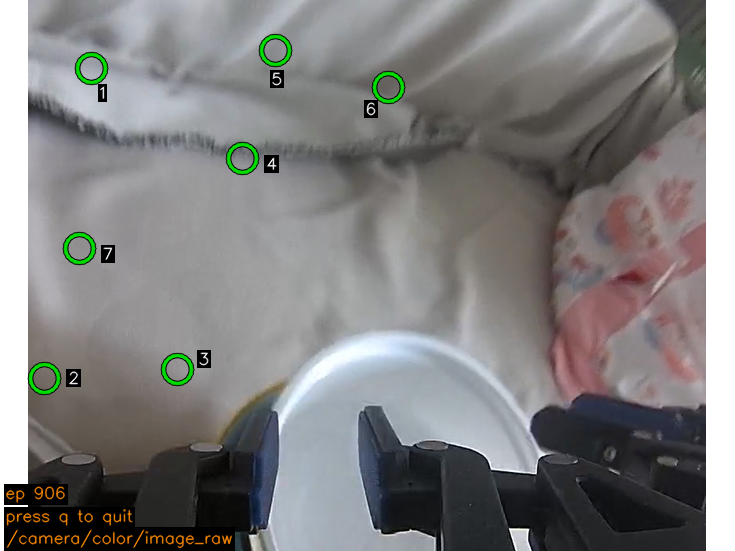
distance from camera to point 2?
266 millimeters or so.
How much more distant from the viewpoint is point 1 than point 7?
Estimated 65 millimeters.
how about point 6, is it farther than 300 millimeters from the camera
yep
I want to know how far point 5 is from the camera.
About 491 millimeters.
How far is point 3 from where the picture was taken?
The depth is 316 millimeters.
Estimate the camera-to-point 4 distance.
Somewhere near 440 millimeters.
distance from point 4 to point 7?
Approximately 160 millimeters.
